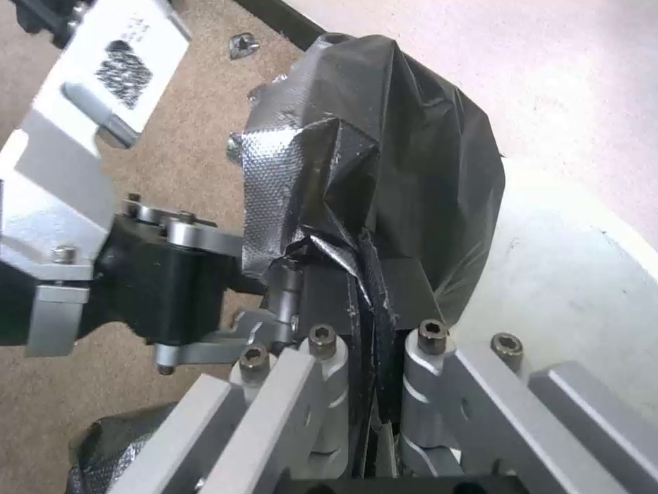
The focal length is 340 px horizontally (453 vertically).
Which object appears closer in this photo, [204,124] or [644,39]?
[644,39]

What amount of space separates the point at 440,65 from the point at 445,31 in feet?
0.137

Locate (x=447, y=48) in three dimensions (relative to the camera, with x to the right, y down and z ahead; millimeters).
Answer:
(176, -222, 512)

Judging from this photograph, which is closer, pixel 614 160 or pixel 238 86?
pixel 614 160

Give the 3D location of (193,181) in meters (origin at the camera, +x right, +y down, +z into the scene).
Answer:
(-0.220, -0.079, 0.549)

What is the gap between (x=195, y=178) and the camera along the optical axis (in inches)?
21.74

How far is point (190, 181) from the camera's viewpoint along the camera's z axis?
1.801 feet

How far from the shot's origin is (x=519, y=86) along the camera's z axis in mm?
474

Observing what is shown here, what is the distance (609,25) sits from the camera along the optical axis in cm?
37.8

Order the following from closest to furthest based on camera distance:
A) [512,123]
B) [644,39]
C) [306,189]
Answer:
[306,189]
[644,39]
[512,123]

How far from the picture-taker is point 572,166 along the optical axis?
48.5 centimetres

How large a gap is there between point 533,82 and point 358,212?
0.458m

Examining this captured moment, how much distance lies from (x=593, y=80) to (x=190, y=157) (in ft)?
1.881

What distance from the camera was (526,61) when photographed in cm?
45.1

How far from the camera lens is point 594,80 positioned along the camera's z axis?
413 mm

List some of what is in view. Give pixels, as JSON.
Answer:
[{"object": "bin wall", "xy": [579, 276]}]

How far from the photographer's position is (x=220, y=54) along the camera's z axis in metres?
0.664

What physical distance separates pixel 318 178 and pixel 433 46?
488mm
